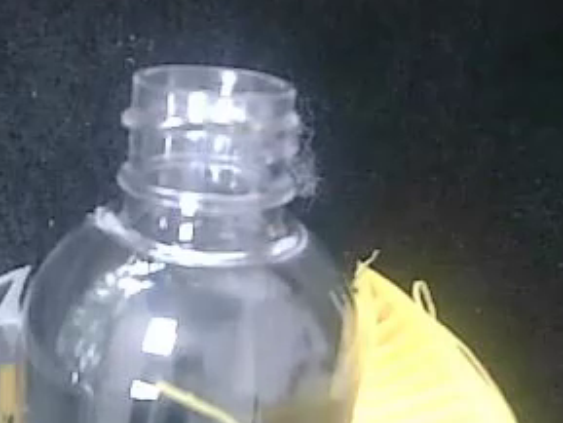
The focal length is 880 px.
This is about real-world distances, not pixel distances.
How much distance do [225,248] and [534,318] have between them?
0.238 ft

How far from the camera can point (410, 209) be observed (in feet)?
0.515

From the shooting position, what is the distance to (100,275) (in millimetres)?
108

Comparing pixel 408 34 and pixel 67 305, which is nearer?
pixel 67 305

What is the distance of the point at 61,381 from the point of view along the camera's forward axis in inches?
4.07

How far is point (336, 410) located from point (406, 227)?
0.179 feet

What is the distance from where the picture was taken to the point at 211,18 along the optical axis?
0.506 ft

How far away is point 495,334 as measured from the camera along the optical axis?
15.8 cm

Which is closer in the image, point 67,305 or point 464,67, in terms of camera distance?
point 67,305

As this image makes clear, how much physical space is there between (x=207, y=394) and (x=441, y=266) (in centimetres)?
6.8

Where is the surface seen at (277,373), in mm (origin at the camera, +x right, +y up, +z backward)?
(-1, -19, -105)

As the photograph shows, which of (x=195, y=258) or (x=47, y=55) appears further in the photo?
(x=47, y=55)

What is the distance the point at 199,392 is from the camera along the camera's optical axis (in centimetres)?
10.1

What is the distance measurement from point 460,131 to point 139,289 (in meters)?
0.075

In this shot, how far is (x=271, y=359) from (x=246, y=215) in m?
0.018

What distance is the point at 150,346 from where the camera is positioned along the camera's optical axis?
0.336 ft

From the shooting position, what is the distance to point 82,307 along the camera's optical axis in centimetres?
10.6

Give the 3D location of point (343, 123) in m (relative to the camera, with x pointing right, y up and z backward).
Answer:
(0.011, 0.015, -0.156)

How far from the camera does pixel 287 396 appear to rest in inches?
4.13

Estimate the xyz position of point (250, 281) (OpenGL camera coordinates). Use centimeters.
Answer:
(-0.4, -0.9, -10.8)

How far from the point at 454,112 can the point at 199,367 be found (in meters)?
0.078
